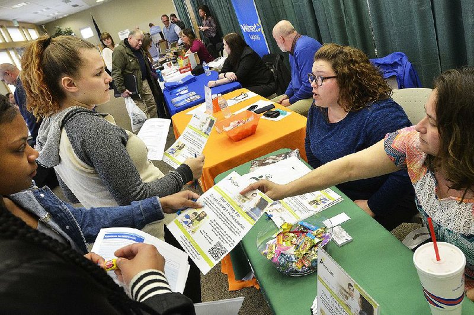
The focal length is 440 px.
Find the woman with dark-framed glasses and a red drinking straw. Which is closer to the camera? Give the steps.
Woman with dark-framed glasses: at (356, 129), depth ≈ 164.1 cm
Red drinking straw: at (434, 238), depth ≈ 85.1 cm
Depths: 85.1 < 164.1
Answer: red drinking straw
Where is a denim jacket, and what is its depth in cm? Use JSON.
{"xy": [83, 217], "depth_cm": 132.0}
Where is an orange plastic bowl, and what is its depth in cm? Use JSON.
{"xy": [242, 128], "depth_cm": 212.8}
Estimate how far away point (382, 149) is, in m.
1.313
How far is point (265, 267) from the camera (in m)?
1.231
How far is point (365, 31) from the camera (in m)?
2.781
